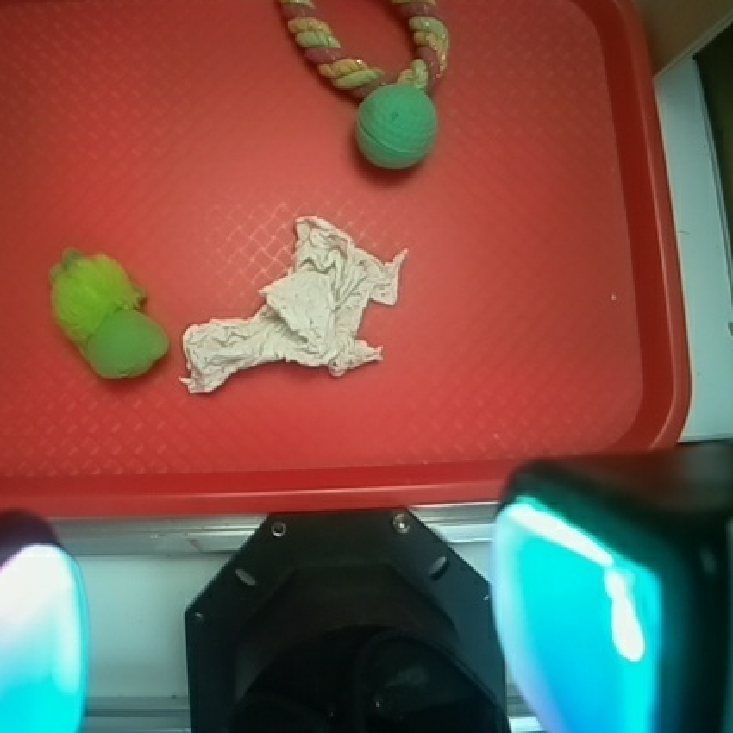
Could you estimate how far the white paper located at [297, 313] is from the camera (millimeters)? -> 270mm.
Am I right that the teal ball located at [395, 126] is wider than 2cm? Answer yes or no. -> Yes.
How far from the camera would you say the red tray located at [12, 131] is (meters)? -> 0.30m.
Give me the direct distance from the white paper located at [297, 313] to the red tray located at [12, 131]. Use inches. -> 7in.
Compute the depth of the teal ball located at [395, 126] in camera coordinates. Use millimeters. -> 270mm.
